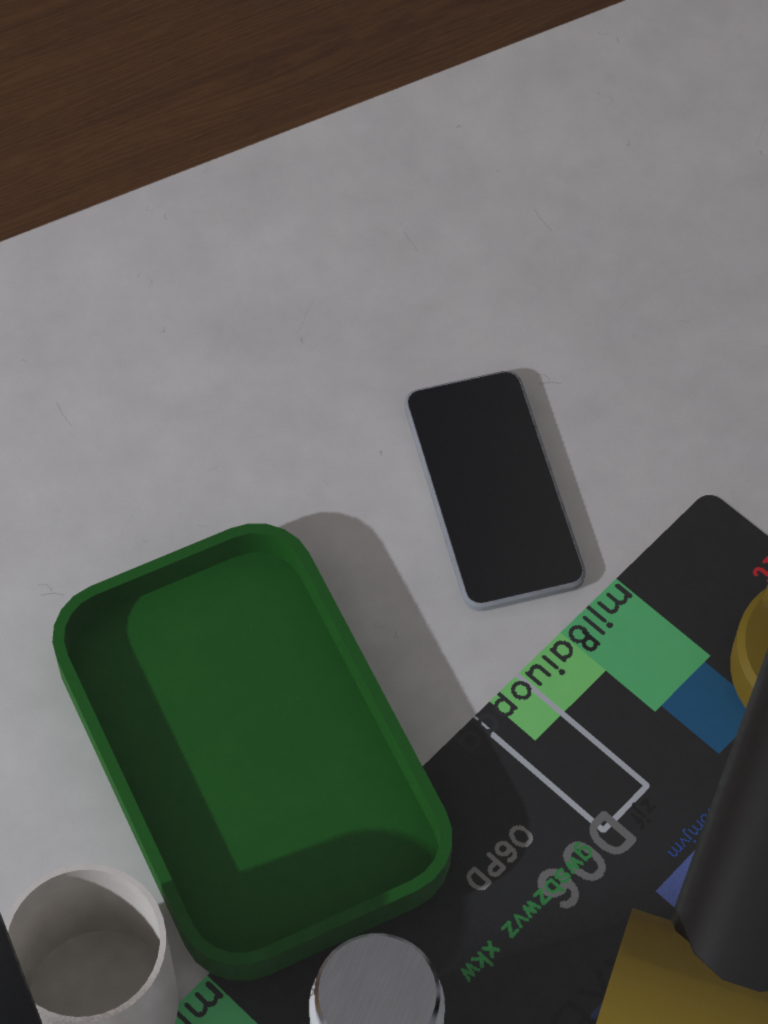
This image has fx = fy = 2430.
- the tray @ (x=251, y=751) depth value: 1.3 m
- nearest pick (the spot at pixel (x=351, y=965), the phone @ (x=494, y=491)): The spot at pixel (x=351, y=965)
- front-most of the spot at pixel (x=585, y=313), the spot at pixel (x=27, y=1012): The spot at pixel (x=27, y=1012)
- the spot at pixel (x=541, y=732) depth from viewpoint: 1.3 m
